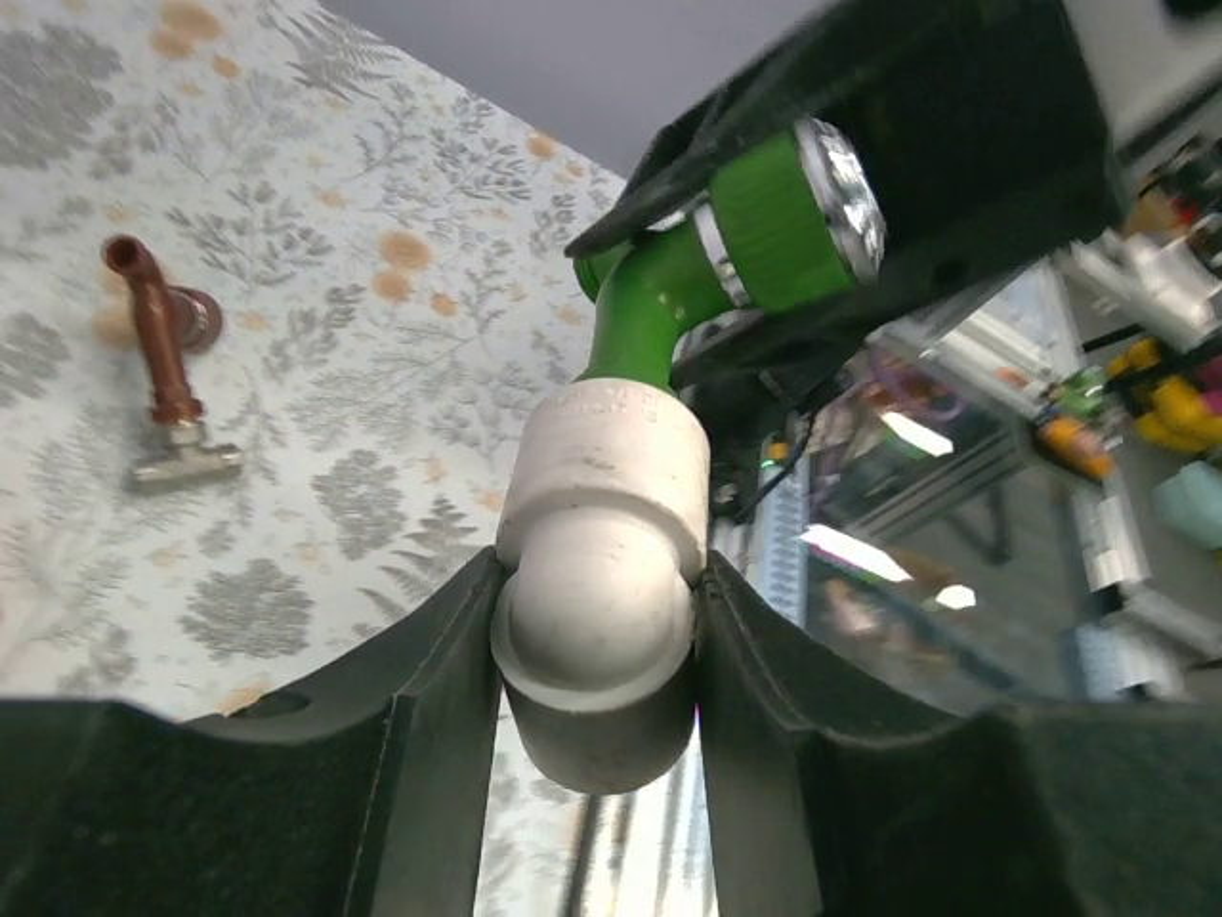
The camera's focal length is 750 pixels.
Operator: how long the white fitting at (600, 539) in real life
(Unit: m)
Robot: About 0.069 m
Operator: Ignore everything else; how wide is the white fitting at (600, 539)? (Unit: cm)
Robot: About 2.8 cm
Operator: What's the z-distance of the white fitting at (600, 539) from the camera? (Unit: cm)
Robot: About 11.4 cm
